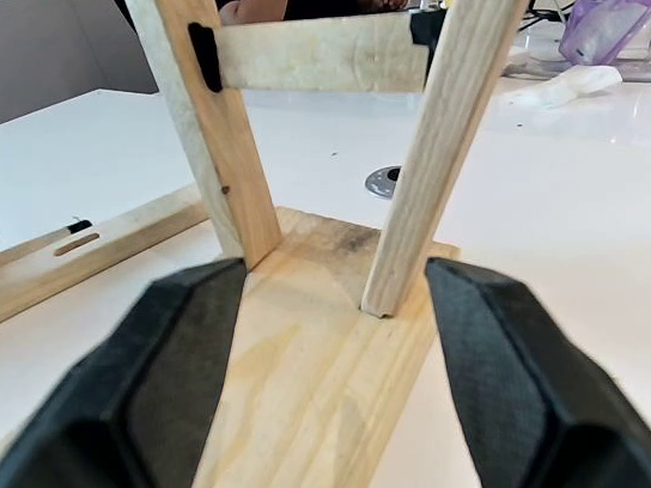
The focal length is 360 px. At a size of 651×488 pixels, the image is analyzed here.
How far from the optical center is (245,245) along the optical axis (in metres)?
0.21

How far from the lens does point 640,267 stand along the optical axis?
209 millimetres

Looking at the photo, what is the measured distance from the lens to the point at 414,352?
0.16 metres

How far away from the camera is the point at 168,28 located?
0.16m

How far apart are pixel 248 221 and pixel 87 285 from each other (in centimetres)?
14.5

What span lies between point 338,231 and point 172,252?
136 millimetres

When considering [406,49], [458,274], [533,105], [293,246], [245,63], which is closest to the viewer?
[458,274]

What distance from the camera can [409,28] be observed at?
0.404 ft

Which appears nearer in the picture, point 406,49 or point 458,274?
point 458,274

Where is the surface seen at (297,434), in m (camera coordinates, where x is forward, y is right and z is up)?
(0.133, -0.011, -0.071)

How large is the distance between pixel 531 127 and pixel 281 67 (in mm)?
334

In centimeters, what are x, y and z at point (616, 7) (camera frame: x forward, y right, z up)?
(44.7, 35.5, 28.8)

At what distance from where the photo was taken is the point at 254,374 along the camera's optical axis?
0.16m

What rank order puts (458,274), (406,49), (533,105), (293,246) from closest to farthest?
(458,274), (406,49), (293,246), (533,105)

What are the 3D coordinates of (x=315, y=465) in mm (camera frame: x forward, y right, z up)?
(124, -4, -77)

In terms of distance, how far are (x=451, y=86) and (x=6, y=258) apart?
1.082 ft

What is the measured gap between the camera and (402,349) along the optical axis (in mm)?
158

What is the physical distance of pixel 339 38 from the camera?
0.452 ft

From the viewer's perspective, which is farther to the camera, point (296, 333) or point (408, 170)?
point (296, 333)

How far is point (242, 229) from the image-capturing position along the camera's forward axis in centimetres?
20.2

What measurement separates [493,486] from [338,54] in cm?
14.1

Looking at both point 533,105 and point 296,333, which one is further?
point 533,105

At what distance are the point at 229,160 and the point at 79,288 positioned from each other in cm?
16.2
